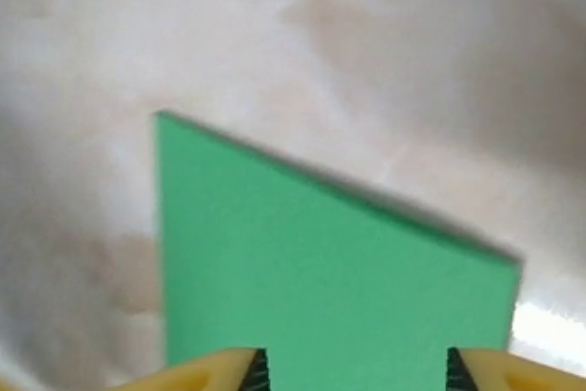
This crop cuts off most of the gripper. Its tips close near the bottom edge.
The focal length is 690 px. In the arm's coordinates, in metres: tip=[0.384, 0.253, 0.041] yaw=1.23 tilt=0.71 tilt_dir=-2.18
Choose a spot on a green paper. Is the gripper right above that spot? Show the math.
Green paper: pixel (357, 295)
Going straight down, the gripper lands at: (480, 285)
Offset right in the picture ≈ -0.027 m
Offset up in the picture ≈ -0.011 m
Picture right, in the arm's axes = (cos(yaw), sin(yaw)) = (cos(1.23), sin(1.23)) = (0.334, 0.942)
Picture up, in the arm's axes = (-sin(yaw), cos(yaw)) = (-0.942, 0.334)
Move = offset right × picture right + offset up × picture up = -0.027 × (0.334, 0.942) + (-0.011) × (-0.942, 0.334) = (0.001, -0.029) m
Target = tip + move = (0.384, 0.253) + (0.001, -0.029) = (0.385, 0.224) m
Distance to move = √(0.001² + (-0.029)²) = 0.029 m
Lined up (within 0.02 m)? 0.029 ≥ 0.02, so no
